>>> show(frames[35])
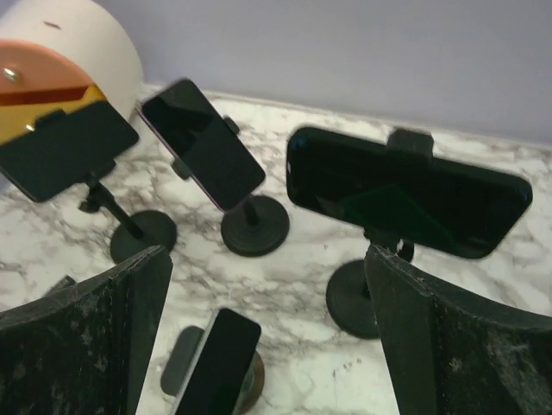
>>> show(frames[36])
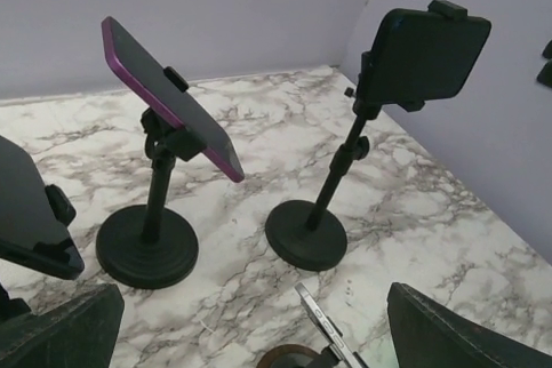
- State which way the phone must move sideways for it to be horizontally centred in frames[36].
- Right.
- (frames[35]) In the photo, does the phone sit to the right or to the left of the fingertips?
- Left.
